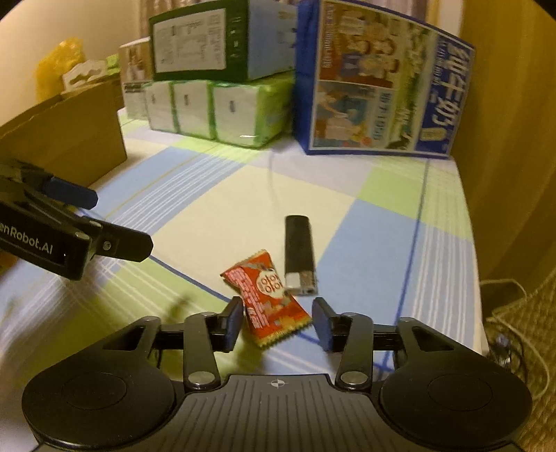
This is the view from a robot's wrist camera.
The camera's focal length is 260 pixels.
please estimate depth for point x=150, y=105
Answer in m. 0.384
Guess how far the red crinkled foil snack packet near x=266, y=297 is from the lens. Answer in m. 0.169
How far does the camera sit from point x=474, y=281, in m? 0.196
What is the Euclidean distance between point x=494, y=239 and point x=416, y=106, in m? 0.407
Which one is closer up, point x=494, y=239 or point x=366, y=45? point x=366, y=45
